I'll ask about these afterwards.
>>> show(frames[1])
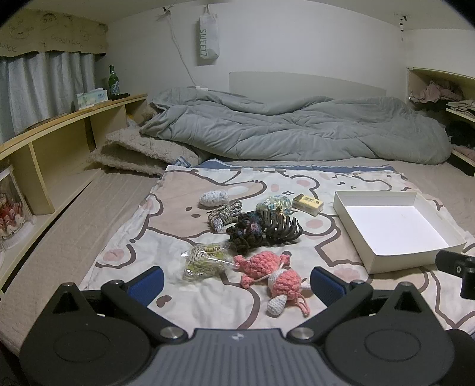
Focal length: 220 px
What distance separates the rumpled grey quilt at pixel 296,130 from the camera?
38.0 inches
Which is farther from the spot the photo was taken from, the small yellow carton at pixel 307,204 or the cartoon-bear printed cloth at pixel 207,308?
The small yellow carton
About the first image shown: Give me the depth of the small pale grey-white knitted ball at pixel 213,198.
23.4 inches
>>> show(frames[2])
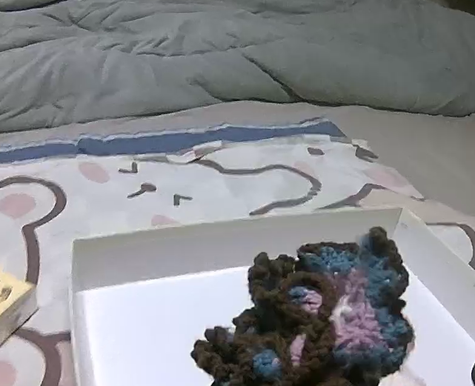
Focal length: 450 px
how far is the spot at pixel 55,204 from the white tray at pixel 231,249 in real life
7.8 inches
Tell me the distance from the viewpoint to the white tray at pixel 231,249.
14.9 inches
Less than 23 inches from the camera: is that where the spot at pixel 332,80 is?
No
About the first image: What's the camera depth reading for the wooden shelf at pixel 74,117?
23.7 inches
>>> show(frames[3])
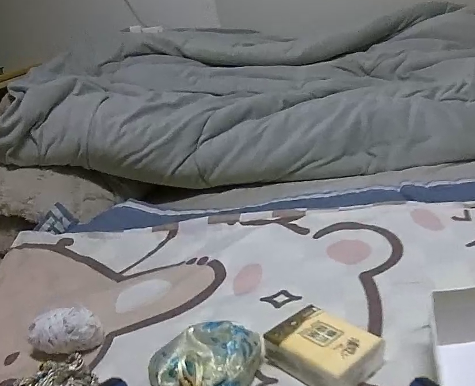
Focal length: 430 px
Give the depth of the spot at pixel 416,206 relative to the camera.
18.0 inches
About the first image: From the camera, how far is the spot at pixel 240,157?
36.2 inches
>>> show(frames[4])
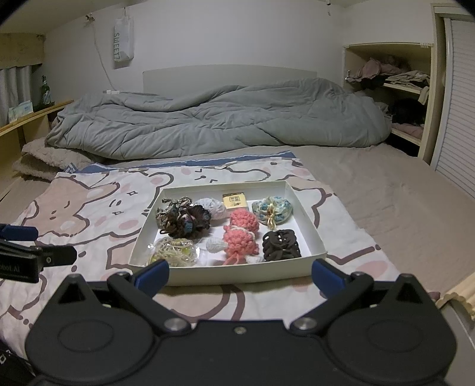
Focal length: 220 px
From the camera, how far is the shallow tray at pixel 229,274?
12.4 inches
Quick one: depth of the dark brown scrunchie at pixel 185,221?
15.7 inches
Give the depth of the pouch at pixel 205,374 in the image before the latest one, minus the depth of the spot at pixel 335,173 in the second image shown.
-12.0 inches
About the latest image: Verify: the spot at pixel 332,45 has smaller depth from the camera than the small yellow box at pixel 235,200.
No
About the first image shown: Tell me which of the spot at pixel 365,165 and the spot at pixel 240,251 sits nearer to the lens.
The spot at pixel 240,251
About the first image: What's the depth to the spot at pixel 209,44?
39.6 inches
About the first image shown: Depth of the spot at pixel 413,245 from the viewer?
16.1 inches
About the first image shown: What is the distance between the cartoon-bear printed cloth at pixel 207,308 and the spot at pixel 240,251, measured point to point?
5.9 inches
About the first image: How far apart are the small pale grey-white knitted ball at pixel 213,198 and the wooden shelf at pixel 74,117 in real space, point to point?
25.0 inches
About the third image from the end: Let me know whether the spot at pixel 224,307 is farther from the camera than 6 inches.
Yes
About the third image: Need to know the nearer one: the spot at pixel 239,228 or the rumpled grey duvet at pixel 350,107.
The spot at pixel 239,228
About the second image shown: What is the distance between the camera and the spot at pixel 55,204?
17.5 inches
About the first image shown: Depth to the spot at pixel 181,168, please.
29.3 inches
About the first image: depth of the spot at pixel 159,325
2.5 inches
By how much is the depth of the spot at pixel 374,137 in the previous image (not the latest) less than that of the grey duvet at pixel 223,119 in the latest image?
11.5 inches
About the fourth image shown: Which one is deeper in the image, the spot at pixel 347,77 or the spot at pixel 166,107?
The spot at pixel 347,77
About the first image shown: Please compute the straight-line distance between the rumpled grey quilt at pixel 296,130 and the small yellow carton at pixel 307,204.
22.3 inches
